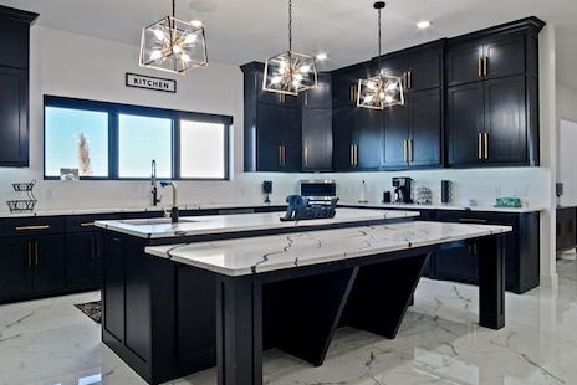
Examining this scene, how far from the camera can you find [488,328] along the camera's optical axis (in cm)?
370

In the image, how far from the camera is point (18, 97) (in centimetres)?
441

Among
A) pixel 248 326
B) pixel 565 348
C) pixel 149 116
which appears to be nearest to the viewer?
pixel 248 326

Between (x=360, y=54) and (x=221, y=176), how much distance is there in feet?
8.85

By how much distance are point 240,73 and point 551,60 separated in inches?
161

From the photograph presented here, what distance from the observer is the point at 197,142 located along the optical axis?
6.25m

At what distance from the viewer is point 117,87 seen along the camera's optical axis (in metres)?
5.38

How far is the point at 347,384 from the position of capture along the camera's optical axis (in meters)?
2.65

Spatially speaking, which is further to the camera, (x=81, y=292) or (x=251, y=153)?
(x=251, y=153)

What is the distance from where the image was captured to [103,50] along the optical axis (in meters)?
5.26

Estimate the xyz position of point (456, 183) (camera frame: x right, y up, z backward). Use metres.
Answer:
(2.32, 0.13, -6.08)

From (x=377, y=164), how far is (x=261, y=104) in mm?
1961

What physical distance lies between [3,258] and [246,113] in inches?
148

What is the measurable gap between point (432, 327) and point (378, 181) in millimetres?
3521

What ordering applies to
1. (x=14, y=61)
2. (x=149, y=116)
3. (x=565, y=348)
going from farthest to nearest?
(x=149, y=116)
(x=14, y=61)
(x=565, y=348)

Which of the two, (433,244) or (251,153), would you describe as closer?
(433,244)

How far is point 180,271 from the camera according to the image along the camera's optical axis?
2.66 metres

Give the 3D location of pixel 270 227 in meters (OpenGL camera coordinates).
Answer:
(-0.13, -0.25, -3.10)

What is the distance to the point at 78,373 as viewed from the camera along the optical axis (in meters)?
2.75

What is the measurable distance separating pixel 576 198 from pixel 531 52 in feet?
16.6

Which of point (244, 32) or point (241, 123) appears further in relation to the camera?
point (241, 123)

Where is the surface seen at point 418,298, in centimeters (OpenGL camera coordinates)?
(137, -112, -465)

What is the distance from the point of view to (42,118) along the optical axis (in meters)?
4.82
